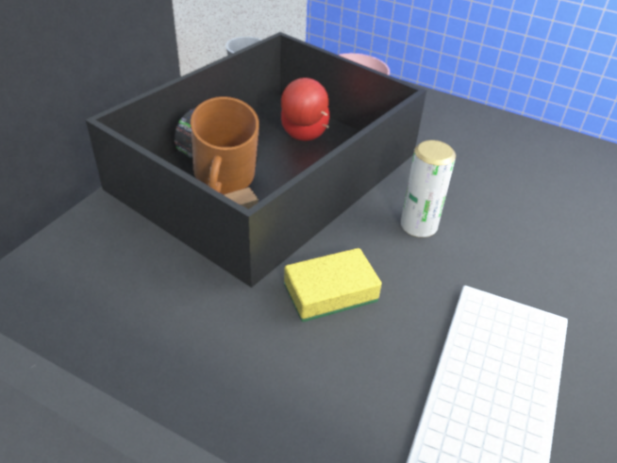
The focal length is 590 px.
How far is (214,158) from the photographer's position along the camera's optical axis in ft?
2.410

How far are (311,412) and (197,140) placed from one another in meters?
0.352

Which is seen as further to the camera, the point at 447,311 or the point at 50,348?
the point at 447,311

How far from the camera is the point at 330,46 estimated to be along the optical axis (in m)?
1.307

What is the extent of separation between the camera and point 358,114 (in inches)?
39.83

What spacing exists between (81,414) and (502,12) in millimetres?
1045

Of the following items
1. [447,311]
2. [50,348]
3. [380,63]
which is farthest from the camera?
[380,63]

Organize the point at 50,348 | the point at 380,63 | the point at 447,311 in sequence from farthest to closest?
the point at 380,63 → the point at 447,311 → the point at 50,348

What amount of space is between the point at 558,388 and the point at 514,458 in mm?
124

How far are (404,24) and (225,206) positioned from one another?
699 mm

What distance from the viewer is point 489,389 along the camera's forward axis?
0.633 m

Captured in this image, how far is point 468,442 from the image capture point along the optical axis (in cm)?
58.8

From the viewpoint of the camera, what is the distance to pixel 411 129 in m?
0.932

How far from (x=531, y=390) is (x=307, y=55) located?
25.90 inches

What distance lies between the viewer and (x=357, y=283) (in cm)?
71.8

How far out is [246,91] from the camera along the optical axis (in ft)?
3.379

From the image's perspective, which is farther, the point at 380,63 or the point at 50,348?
the point at 380,63

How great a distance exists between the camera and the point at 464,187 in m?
0.927

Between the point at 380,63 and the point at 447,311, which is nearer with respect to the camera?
the point at 447,311

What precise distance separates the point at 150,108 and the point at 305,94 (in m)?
0.229

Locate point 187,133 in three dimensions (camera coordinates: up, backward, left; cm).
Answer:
(14.8, -89.1, 18.2)

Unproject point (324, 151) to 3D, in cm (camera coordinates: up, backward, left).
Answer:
(13.3, -97.8, -2.6)

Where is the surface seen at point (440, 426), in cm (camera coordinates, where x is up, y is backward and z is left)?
(-19.9, -59.9, -13.4)
